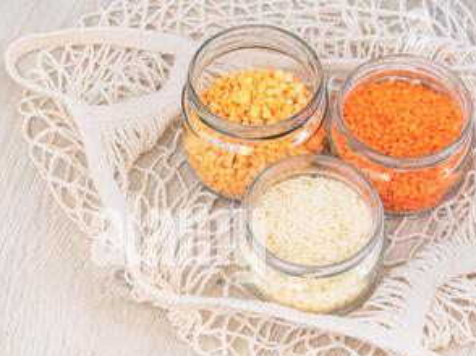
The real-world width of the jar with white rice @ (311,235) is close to 9cm.
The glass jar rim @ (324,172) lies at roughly 95cm from the camera.
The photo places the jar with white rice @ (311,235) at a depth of 93cm.
